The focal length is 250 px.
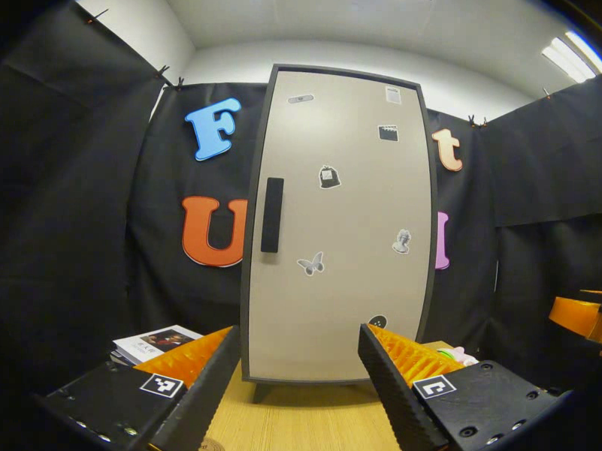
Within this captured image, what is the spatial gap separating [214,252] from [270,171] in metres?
0.512

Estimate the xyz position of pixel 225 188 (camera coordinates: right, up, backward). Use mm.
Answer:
(-286, 158, -872)

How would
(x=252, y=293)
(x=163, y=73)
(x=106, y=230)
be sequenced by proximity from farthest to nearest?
(x=163, y=73) > (x=106, y=230) > (x=252, y=293)

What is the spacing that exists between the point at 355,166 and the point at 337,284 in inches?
9.86

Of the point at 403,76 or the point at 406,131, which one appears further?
the point at 403,76

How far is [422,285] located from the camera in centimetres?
41.8

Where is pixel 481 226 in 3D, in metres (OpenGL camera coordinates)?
(0.825, -0.006, -0.880)

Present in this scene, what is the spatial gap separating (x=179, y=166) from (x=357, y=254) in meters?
0.810

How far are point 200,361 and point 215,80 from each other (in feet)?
4.878

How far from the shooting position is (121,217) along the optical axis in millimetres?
719

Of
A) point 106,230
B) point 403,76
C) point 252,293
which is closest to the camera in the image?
point 252,293

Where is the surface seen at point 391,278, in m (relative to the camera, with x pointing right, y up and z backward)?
(0.169, -0.112, -0.417)

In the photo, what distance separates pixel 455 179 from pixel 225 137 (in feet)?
3.381

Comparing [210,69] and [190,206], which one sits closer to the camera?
[190,206]

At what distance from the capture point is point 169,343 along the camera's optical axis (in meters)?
0.490

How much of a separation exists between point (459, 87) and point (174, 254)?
76.24 inches

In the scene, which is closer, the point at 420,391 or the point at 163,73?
the point at 420,391

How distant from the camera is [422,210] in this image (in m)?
0.431

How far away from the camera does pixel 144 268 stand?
0.777 meters

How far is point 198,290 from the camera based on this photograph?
2.582 ft

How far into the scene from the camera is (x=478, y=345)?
0.833 m

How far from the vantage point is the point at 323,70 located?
1.506ft

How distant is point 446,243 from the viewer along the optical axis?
0.864m
